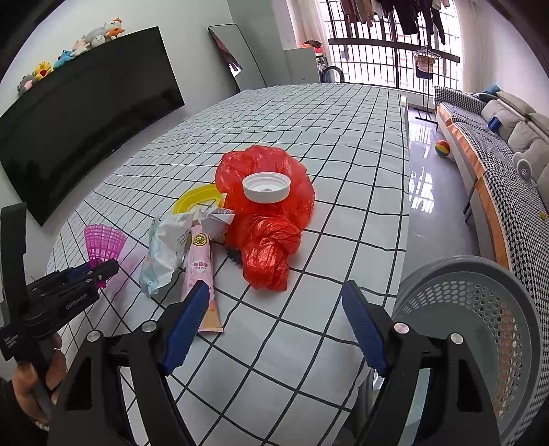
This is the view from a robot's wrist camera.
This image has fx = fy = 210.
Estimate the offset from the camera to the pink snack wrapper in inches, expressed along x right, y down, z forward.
(-2.6, 1.4, 6.8)
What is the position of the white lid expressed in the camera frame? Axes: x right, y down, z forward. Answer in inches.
(-0.3, -1.4, 6.5)
